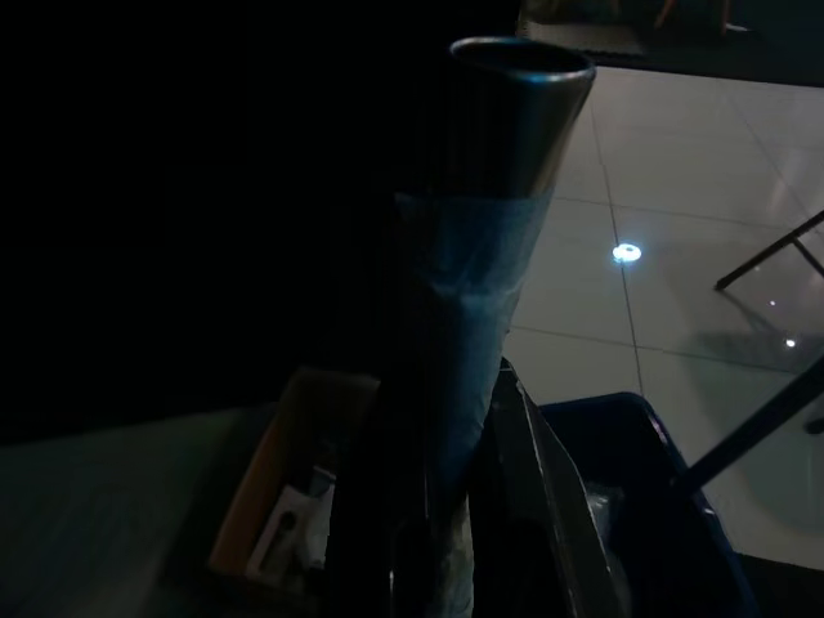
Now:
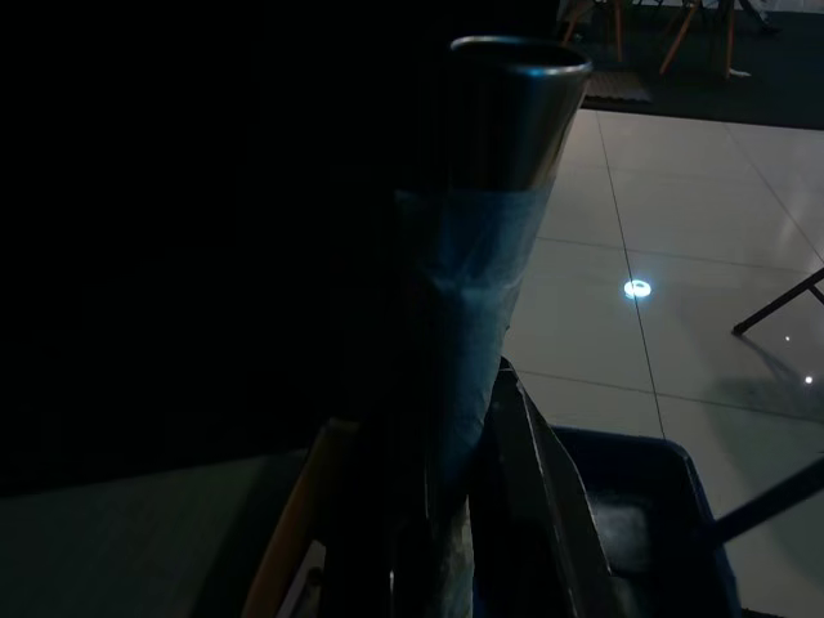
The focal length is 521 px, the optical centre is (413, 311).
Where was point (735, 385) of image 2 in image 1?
[714, 339]
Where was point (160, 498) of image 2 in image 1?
[140, 446]
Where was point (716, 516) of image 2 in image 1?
[689, 464]
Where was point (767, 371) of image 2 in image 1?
[746, 325]
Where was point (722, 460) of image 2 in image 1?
[698, 410]
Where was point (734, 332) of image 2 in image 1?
[716, 288]
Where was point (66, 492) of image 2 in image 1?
[45, 440]
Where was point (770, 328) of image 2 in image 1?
[751, 284]
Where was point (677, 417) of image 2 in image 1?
[656, 369]
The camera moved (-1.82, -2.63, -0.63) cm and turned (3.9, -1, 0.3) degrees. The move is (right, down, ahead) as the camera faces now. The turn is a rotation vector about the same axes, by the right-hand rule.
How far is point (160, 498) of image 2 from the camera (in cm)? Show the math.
Match in image 1: (140, 446)
Lens distortion: small
Without the rotation = (140, 446) rotated by (-3.9, 1, -0.3) degrees = (147, 485)
Parallax in x = 147 - 160 = -13 px
Pixels from centre = 147 - 413 = -266 px
Depth = (focal length * move right - pixels from centre * move ahead) / parallax = (521 * (-1.82) - (-266) * (-0.63)) / (-13) = (-948.22 - 167.58) / (-13) = -1115.8 / (-13) = 85.8 cm
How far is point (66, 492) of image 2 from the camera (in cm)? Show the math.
Match in image 1: (45, 440)
Lens distortion: small
Without the rotation = (45, 440) rotated by (-3.9, 1, -0.3) degrees = (52, 478)
Parallax in x = 52 - 66 = -14 px
Pixels from centre = 52 - 413 = -361 px
Depth = (focal length * move right - pixels from centre * move ahead) / parallax = (521 * (-1.82) - (-361) * (-0.63)) / (-14) = (-948.22 - 227.43) / (-14) = -1175.65 / (-14) = 84.0 cm
